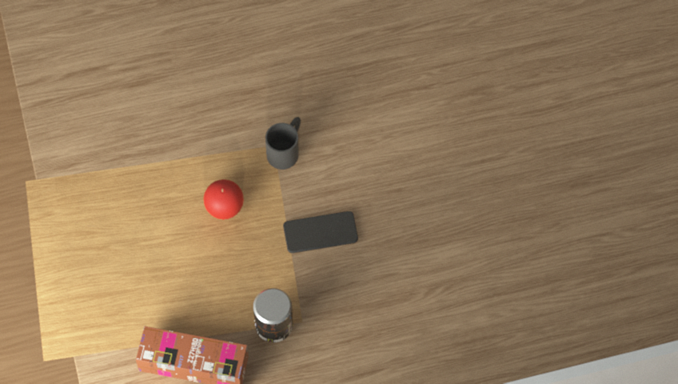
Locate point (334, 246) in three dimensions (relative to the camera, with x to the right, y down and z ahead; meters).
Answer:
(-0.009, 0.108, 3.734)

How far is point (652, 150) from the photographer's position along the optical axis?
3.830 metres

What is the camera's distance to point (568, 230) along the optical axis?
375.5 centimetres

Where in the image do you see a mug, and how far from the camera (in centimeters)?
(283,144), 382.8 centimeters

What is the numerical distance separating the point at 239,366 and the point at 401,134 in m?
0.622

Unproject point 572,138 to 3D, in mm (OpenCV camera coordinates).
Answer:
(480, -109, 3841)

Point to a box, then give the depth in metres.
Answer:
(191,357), 3.569 metres

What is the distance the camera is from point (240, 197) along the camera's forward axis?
371.9 centimetres

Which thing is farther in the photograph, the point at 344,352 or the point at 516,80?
the point at 516,80

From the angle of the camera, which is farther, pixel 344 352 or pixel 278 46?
pixel 278 46

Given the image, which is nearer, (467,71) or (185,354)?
(185,354)

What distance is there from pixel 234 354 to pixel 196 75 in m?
0.652

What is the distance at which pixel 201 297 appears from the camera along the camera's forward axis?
145.34 inches

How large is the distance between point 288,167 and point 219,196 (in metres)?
0.178

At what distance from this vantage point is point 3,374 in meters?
4.557

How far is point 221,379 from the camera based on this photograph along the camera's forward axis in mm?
3574

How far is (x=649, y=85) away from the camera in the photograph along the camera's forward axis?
3.893m

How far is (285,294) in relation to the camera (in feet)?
11.740

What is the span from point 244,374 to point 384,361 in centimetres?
27.4
